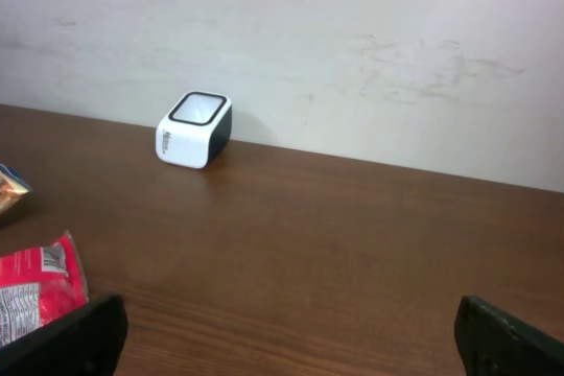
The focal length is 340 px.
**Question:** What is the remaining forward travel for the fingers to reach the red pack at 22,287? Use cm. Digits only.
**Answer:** 12.1

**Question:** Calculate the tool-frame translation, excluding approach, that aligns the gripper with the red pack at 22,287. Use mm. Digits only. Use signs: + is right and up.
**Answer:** (-198, -100)

